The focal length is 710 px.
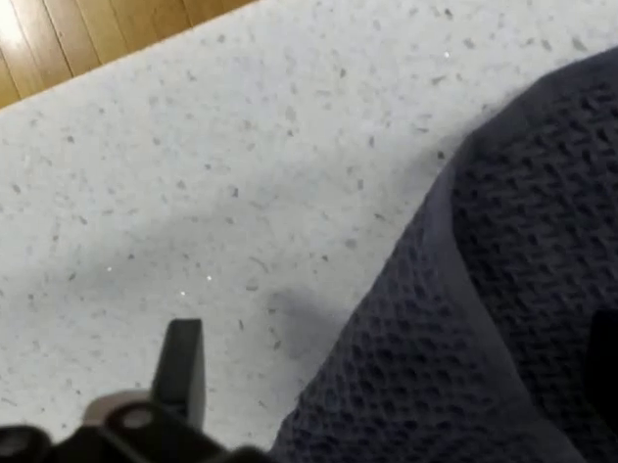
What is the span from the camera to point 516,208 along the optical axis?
0.166m

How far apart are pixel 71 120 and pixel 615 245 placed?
0.474 feet

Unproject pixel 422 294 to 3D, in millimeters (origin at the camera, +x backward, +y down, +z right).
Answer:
(-153, 13, 24)

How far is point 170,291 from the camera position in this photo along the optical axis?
206 millimetres

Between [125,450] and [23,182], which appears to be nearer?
[125,450]

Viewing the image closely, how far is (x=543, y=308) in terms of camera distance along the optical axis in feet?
0.563

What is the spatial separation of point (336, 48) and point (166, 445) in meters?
0.107

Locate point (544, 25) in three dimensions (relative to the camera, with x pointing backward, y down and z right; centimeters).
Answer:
(-16.0, -4.4, 5.0)

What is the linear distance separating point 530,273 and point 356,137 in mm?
52

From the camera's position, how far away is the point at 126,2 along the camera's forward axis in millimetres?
1135

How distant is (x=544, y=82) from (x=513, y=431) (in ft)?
0.249

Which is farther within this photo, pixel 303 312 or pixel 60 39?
pixel 60 39

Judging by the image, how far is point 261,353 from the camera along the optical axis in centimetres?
20.3

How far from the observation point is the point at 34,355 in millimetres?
229

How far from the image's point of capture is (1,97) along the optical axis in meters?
1.255

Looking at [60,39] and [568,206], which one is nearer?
[568,206]

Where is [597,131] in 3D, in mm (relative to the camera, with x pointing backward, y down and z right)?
(-157, -21, 61)

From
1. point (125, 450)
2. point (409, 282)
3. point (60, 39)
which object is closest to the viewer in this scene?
point (125, 450)

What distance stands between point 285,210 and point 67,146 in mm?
68

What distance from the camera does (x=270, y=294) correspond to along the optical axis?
7.76 inches

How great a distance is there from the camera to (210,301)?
20.4 centimetres

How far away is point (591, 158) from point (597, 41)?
0.024 metres

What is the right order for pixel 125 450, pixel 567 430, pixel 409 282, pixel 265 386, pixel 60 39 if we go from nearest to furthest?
pixel 125 450, pixel 409 282, pixel 567 430, pixel 265 386, pixel 60 39
